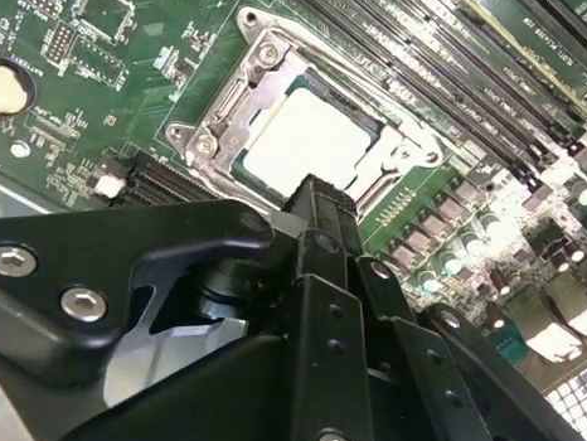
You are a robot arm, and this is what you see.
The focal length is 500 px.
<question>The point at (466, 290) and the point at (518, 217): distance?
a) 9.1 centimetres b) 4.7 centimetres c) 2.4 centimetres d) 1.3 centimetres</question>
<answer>b)</answer>
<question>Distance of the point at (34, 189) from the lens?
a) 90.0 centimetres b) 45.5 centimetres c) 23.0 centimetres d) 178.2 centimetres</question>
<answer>c)</answer>
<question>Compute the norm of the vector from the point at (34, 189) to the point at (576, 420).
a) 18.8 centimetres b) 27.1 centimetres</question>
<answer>b)</answer>
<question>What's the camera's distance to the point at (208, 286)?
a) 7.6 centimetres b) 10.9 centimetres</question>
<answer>b)</answer>
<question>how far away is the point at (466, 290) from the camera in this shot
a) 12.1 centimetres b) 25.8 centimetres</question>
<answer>b)</answer>
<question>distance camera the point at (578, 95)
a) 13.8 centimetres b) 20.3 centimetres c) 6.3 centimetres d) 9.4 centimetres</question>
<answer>b)</answer>
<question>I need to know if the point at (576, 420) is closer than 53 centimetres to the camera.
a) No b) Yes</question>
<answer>b)</answer>
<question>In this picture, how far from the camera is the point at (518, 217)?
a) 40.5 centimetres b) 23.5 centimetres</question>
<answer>b)</answer>
